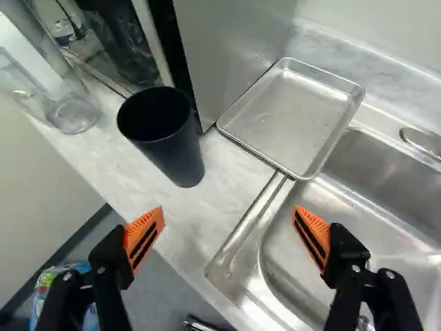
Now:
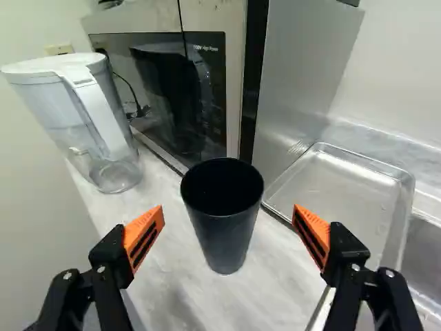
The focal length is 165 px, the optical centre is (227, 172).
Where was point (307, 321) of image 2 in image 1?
[247, 210]
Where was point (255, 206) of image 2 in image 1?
[183, 131]
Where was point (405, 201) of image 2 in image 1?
[349, 115]
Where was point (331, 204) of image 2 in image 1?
[282, 124]
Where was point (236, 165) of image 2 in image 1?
[171, 94]
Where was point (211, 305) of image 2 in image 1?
[179, 208]
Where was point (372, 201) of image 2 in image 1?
[319, 118]
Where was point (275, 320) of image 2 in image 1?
[225, 211]
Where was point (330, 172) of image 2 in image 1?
[289, 91]
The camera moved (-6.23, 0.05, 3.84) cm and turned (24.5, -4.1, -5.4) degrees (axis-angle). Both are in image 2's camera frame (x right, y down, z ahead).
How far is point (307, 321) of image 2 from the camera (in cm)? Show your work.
Same point in image 1: (247, 210)
Lens distortion: small
Without the rotation = (247, 210) rotated by (-24.5, 4.1, 5.4) degrees = (257, 303)
Shift in x = 257 - 307 = -50 px
Pixels from centre = 257 - 227 = 30 px
Depth = (focal length * move right - pixels from centre * move ahead) / shift = (165 * (-6.23) - 30 * 3.84) / (-50) = (-1027.95 - 115.2) / (-50) = -1143.15 / (-50) = 22.9 cm
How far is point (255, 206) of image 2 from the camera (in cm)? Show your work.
Same point in image 1: (183, 131)
Lens distortion: small
Without the rotation = (183, 131) rotated by (-24.5, 4.1, 5.4) degrees = (197, 199)
Shift in x = 197 - 255 = -58 px
Pixels from centre = 197 - 227 = -30 px
Depth = (focal length * move right - pixels from centre * move ahead) / shift = (165 * (-6.23) - (-30) * 3.84) / (-58) = (-1027.95 - (-115.2)) / (-58) = -912.75 / (-58) = 15.7 cm
